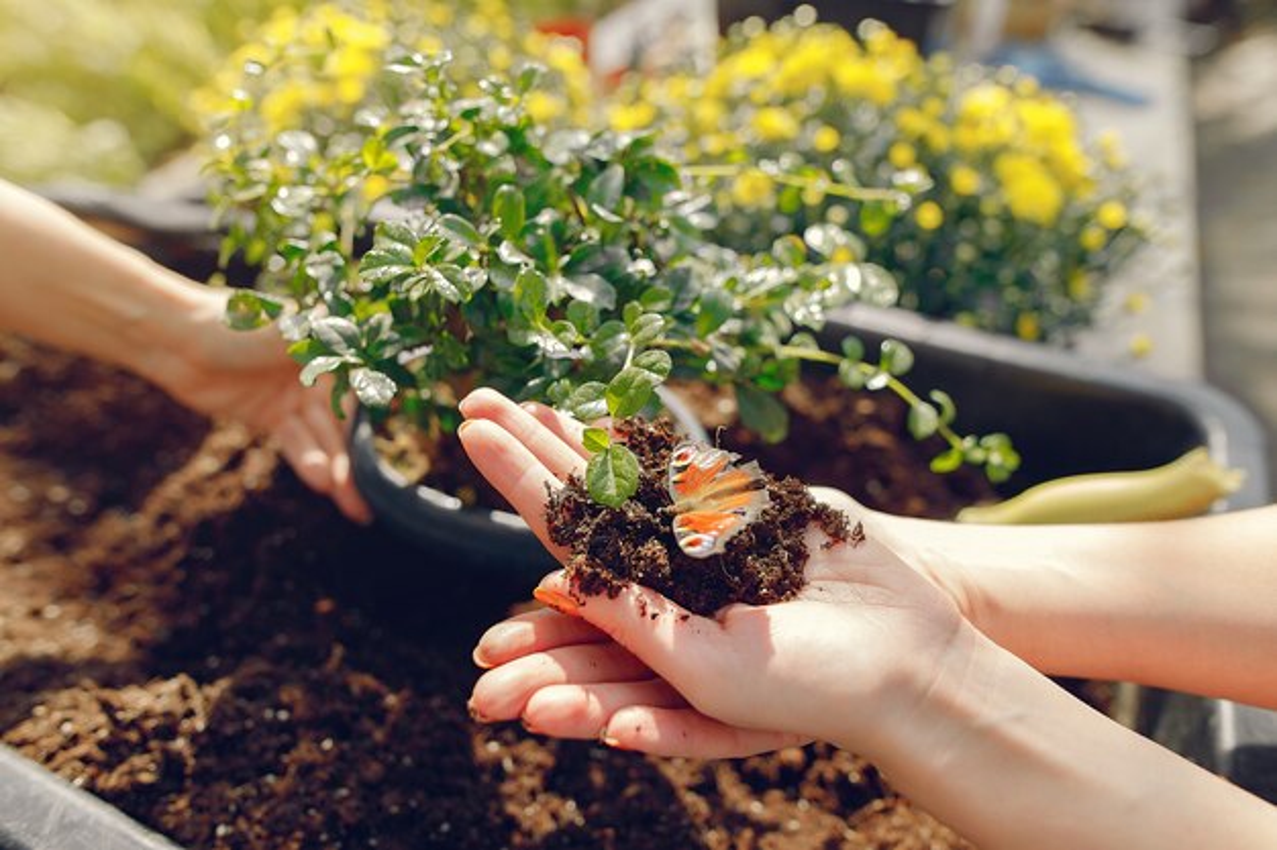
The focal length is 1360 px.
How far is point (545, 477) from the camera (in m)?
0.453
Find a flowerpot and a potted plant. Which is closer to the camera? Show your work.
Flowerpot: at (453, 516), depth ~ 52.2 cm
Potted plant: at (925, 155), depth ~ 78.1 cm
Compare the depths: 52.2 < 78.1
Answer: flowerpot
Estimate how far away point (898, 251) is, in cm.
75.8
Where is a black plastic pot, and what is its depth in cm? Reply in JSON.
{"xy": [990, 394], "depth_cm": 65.7}
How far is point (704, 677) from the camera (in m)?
0.427
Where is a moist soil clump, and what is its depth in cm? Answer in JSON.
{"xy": [657, 547], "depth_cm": 43.7}
